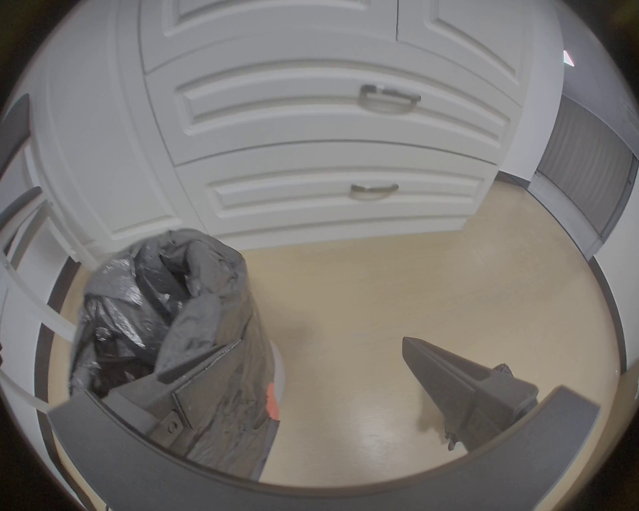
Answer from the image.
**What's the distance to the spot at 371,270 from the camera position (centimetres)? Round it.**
The spot at 371,270 sits about 42 centimetres away.

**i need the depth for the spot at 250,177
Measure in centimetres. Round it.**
The spot at 250,177 sits about 30 centimetres away.

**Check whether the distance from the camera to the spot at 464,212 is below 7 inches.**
Nope.

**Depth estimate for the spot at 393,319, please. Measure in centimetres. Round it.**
Depth: 34 centimetres.

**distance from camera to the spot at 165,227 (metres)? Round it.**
It's roughly 0.34 metres from the lens.

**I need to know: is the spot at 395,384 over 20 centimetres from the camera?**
Yep.

